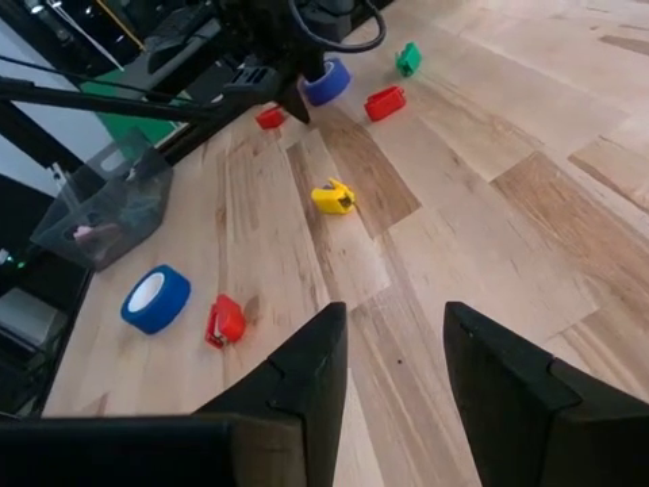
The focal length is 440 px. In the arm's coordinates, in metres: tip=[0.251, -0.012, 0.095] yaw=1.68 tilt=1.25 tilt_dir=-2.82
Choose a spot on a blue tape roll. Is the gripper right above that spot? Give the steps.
Blue tape roll: pixel (154, 302)
Going straight down, the gripper lands at: (535, 465)
Offset right in the image ≈ -0.276 m
Offset up in the image ≈ 0.179 m
Image right, in the arm's axes = (cos(yaw), sin(yaw)) = (cos(1.68), sin(1.68)) = (-0.109, 0.994)
Image up, in the arm's axes = (-sin(yaw), cos(yaw)) = (-0.994, -0.109)
Move = offset right × image right + offset up × image up = -0.276 × (-0.109, 0.994) + 0.179 × (-0.994, -0.109) = (-0.148, -0.294) m
Target = tip + move = (0.251, -0.012) + (-0.148, -0.294) = (0.103, -0.306) m
Distance to move = √((-0.148)² + (-0.294)²) = 0.329 m
Lined up (within 0.02 m)? 0.329 ≥ 0.02, so no
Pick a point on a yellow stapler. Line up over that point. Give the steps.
Yellow stapler: pixel (331, 196)
Going straight down, the gripper lands at: (535, 465)
Offset right in the image ≈ -0.094 m
Offset up in the image ≈ 0.217 m
Image right, in the arm's axes = (cos(yaw), sin(yaw)) = (cos(1.68), sin(1.68)) = (-0.109, 0.994)
Image up, in the arm's axes = (-sin(yaw), cos(yaw)) = (-0.994, -0.109)
Move = offset right × image right + offset up × image up = -0.094 × (-0.109, 0.994) + 0.217 × (-0.994, -0.109) = (-0.205, -0.117) m
Target = tip + move = (0.251, -0.012) + (-0.205, -0.117) = (0.046, -0.129) m
Distance to move = √((-0.205)² + (-0.117)²) = 0.236 m
Lined up already (within 0.02 m)? 0.236 ≥ 0.02, so no
